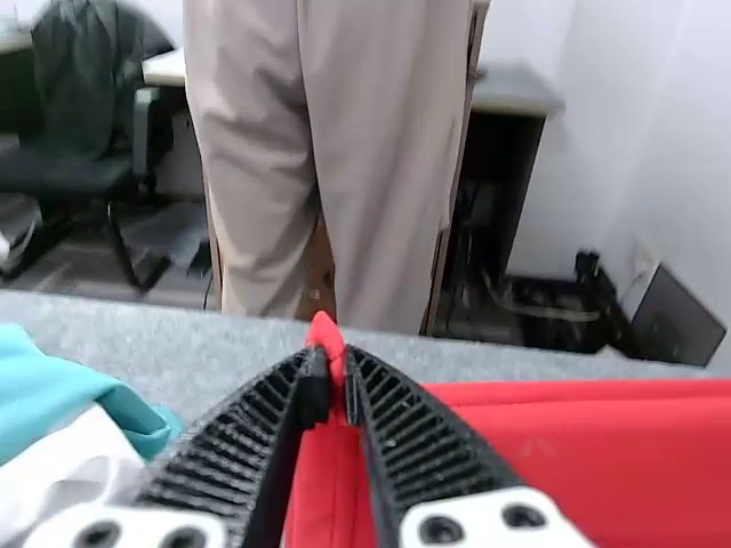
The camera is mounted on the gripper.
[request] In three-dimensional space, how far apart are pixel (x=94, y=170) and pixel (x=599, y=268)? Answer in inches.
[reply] Straight line: 51.8 in.
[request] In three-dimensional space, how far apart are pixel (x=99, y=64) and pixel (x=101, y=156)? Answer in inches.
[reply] Straight line: 9.5 in.
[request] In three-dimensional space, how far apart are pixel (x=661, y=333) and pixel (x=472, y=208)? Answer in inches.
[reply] Straight line: 20.7 in.
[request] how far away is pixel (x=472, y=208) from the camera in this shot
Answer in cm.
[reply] It's roughly 135.7 cm from the lens.
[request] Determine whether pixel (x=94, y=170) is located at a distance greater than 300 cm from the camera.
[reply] No
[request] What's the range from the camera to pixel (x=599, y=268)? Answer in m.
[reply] 1.297 m or so.
